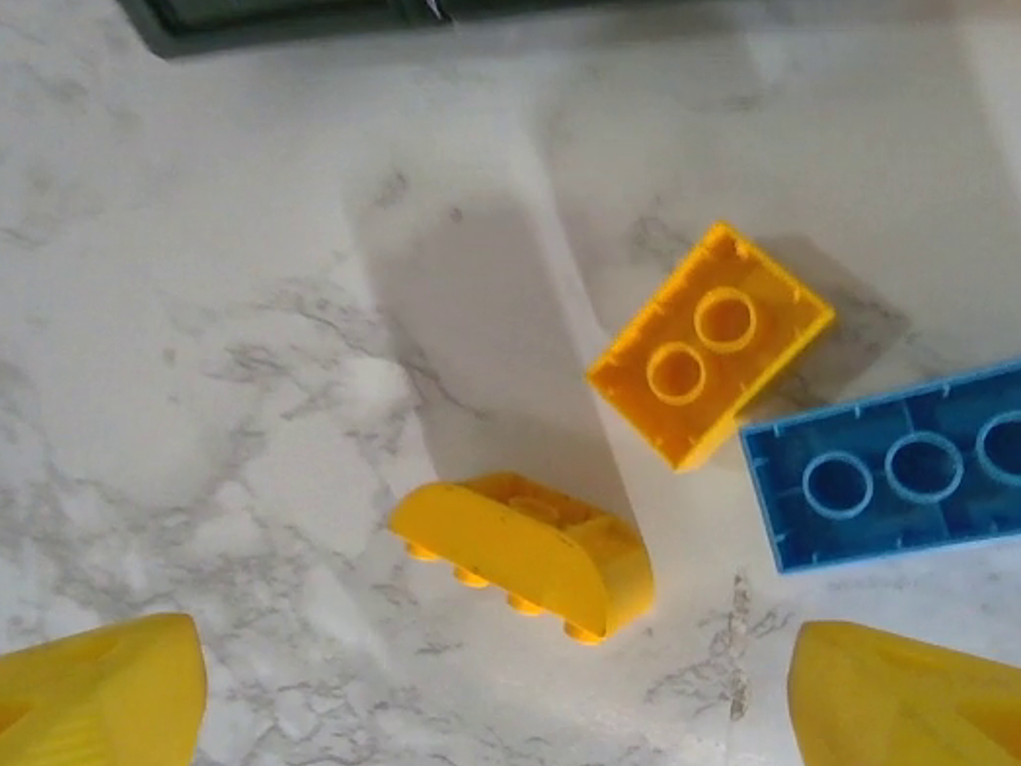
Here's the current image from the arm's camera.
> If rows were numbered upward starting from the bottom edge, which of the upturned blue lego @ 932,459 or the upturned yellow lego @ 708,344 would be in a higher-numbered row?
The upturned yellow lego
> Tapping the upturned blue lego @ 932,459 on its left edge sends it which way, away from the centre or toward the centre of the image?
Away from the centre
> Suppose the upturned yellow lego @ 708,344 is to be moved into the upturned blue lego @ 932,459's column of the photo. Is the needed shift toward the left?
No
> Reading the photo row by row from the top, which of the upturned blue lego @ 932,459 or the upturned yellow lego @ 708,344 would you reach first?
The upturned yellow lego
